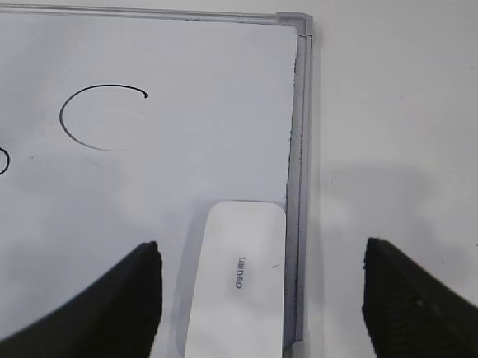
(1) What's the distance to the eraser located at (237, 291) from the camera position in metres? Number only.
Solution: 0.272
(2) Distance between end-effector fingertips and the blackboard located at (298, 148) in metres? Number only.
Solution: 0.281
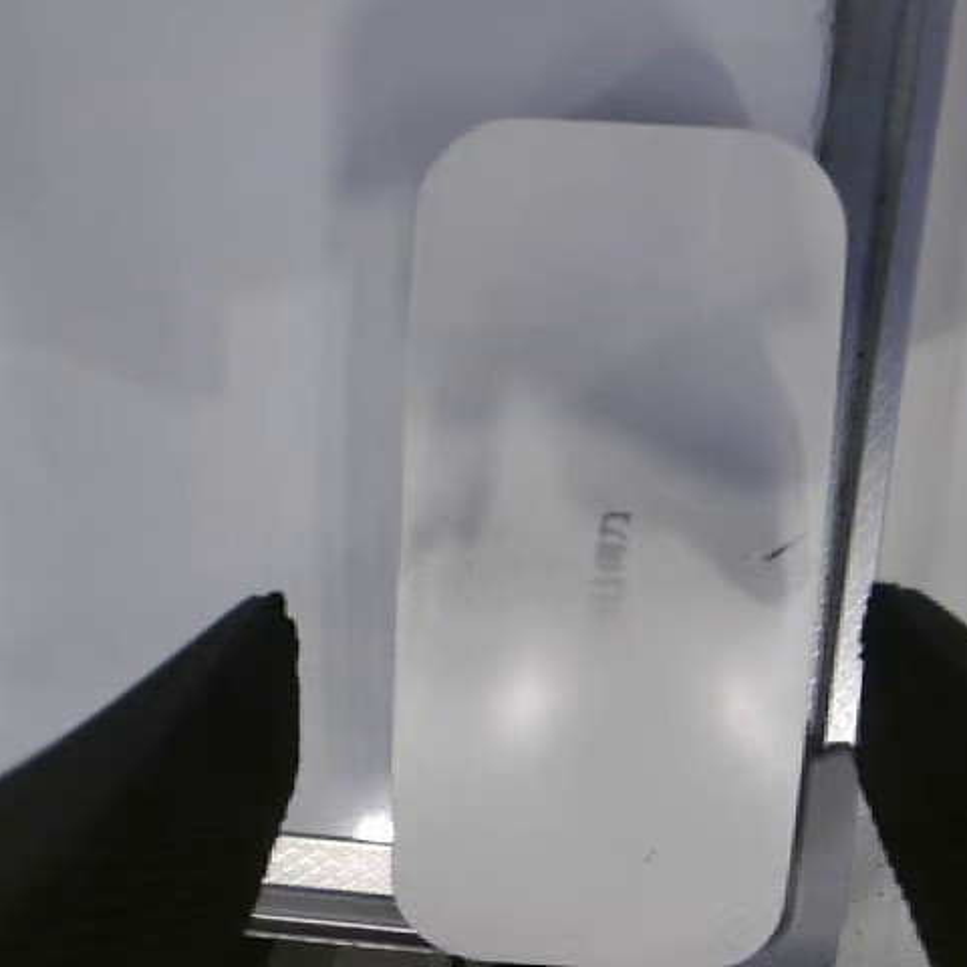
(3) What's the distance to the eraser located at (621, 464) from the camera position in metres? Number only.
Solution: 0.141
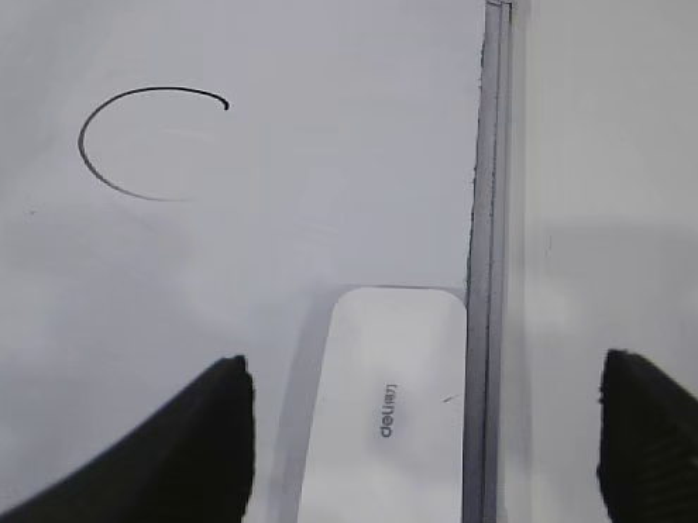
(4) What's the distance to the white eraser located at (384, 441) from the camera position in metres? Number only.
Solution: 0.272
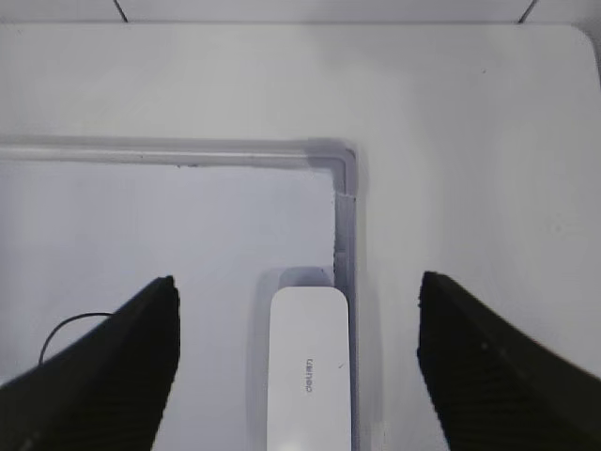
(5) What's the distance to the eraser located at (309, 365) from the camera position in metres? Number only.
Solution: 0.383
